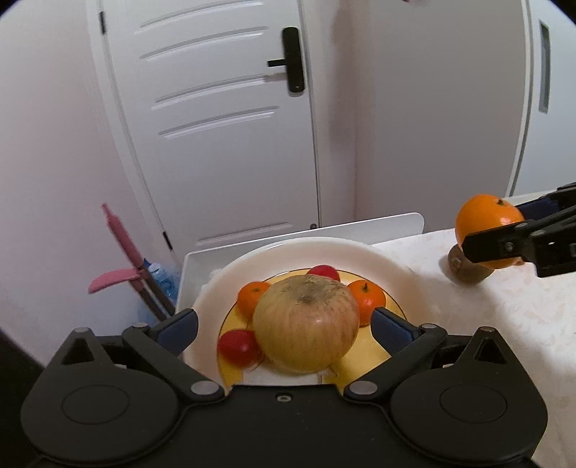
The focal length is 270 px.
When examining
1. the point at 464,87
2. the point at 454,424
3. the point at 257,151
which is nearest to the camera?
the point at 454,424

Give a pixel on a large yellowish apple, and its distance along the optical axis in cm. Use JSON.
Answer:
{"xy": [306, 324], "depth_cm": 15.4}

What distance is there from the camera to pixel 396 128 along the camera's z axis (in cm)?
73.9

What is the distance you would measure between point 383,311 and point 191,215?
1168mm

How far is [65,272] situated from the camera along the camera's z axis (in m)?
0.530

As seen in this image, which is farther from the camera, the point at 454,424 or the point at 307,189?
the point at 307,189

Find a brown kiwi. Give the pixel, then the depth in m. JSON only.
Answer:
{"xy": [464, 266], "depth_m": 0.227}

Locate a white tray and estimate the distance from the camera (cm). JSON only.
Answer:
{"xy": [378, 225], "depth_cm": 28.1}

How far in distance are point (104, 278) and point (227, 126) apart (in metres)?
0.803

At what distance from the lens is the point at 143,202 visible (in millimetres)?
1069

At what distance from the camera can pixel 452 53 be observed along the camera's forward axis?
0.379 metres

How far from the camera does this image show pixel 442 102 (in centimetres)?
48.9

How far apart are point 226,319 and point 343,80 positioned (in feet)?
3.420

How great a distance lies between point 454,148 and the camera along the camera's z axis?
0.505 m

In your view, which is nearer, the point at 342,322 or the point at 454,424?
the point at 454,424

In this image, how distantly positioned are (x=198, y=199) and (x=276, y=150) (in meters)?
0.403

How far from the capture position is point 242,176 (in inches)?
43.54

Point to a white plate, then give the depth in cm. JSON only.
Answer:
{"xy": [382, 259], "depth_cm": 24.0}

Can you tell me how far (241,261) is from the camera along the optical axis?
0.825 feet

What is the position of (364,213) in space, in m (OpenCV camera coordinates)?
(0.368, -0.169, 1.196)

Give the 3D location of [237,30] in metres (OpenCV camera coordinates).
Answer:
(-0.172, -0.802, 0.724)
